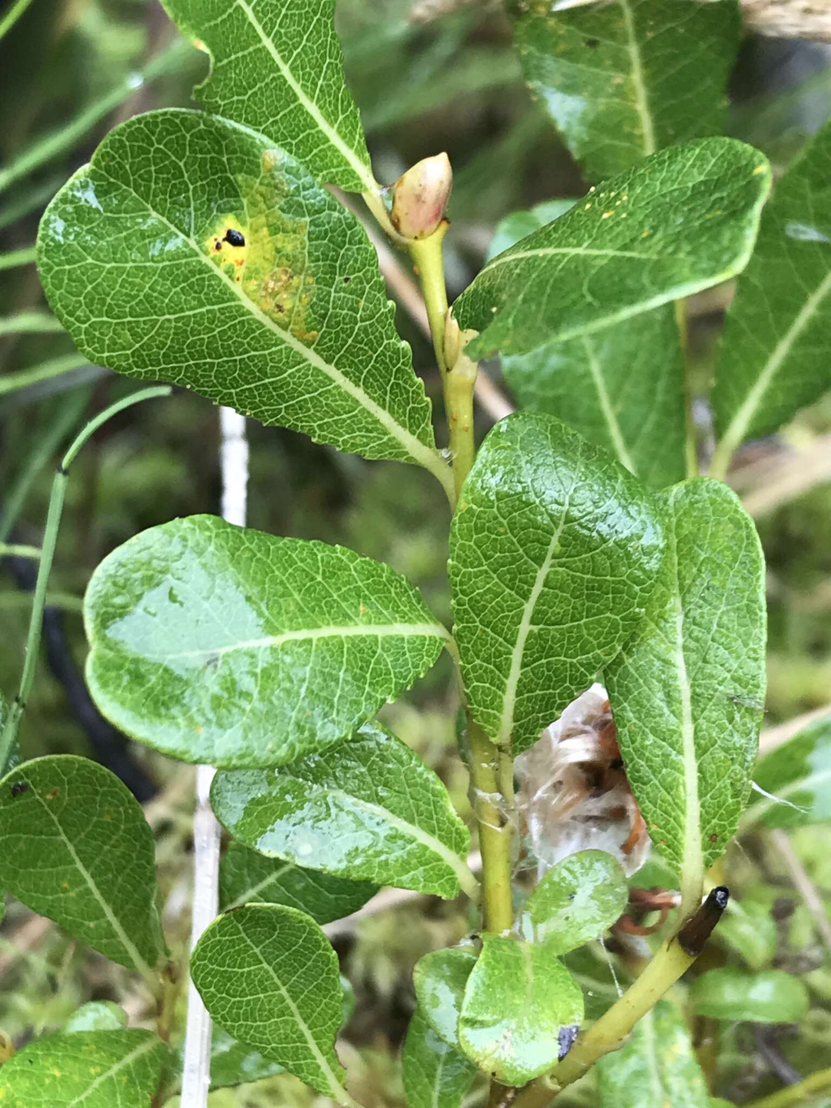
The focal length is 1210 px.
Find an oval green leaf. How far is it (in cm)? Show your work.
Pixel: (697, 680)
Edges: (687, 900), (710, 481)
Size in the image = √((710 − 687)² + (900 − 481)²) = 420 px
Physical size ≈ 3.0 cm
Distance = focal length × physical size / size in the image = 1210 × 3.0 / 420 = 8.6 cm
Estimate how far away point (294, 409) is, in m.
0.086
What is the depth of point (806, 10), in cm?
10.8
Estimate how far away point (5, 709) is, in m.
0.092
